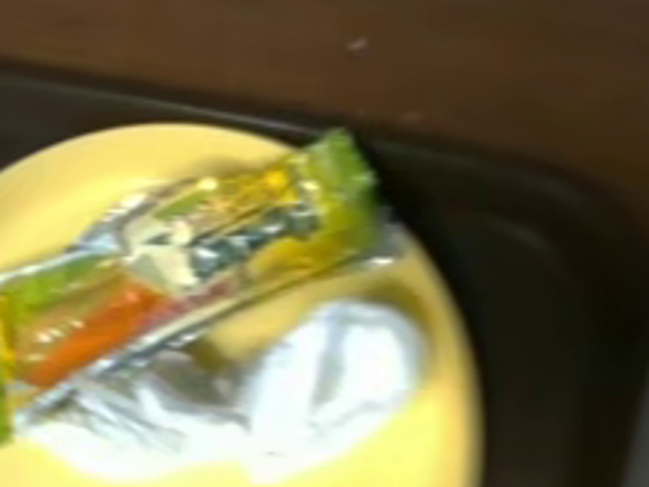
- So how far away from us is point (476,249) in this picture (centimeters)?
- ~30.3 centimeters
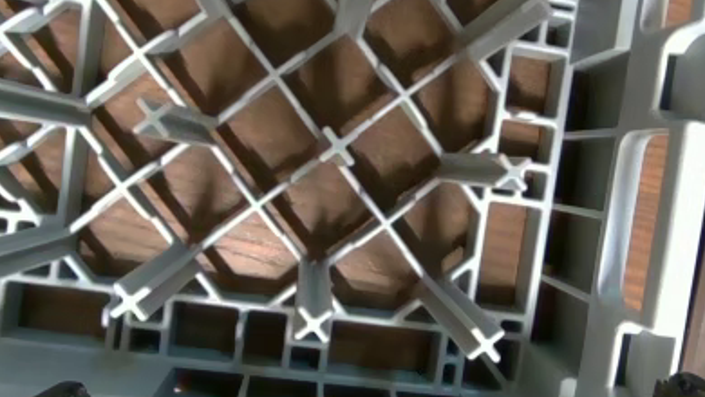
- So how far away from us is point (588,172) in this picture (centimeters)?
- ~24.0 centimeters
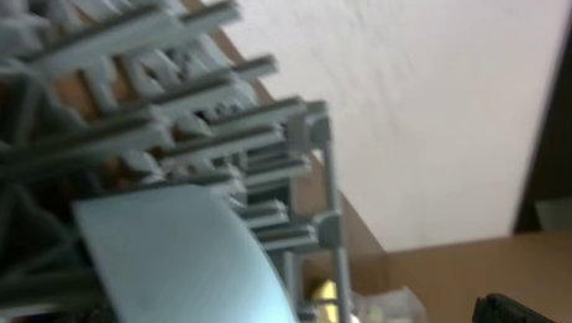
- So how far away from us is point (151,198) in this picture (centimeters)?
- ~13.6 centimeters
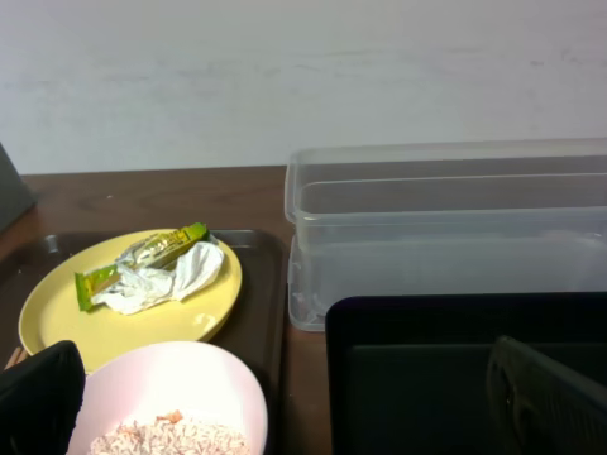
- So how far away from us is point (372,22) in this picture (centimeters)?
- ~52.2 centimeters
